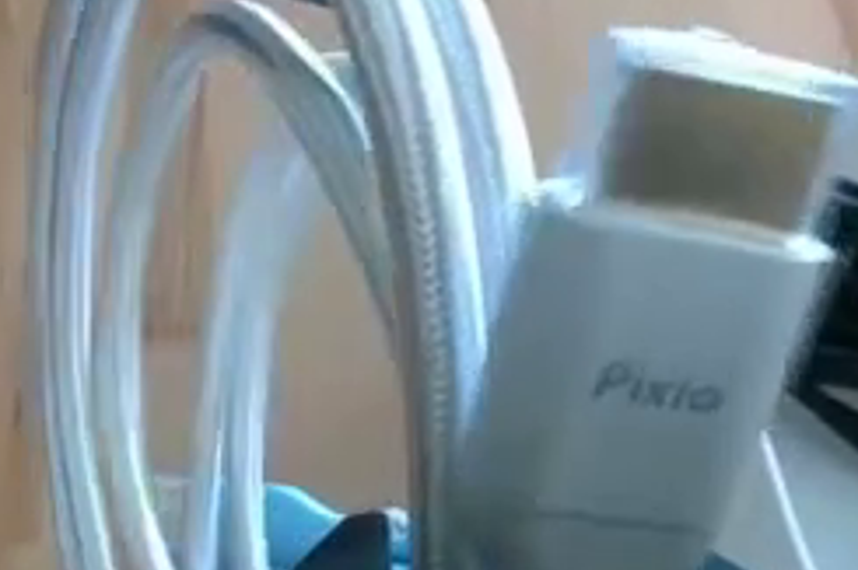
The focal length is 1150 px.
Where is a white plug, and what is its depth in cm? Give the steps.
Location: (674, 278)
Opposite edges: (495, 336), (758, 450)
Apparent size = √((758 − 495)² + (450 − 336)²) = 287 px
True size ≈ 2.0 cm
Depth = focal length × true size ÷ apparent size = 1150 × 2.0 ÷ 287 = 8.0 cm
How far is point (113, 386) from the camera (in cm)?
13.9
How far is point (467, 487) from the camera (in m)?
0.085
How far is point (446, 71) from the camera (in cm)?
9.1
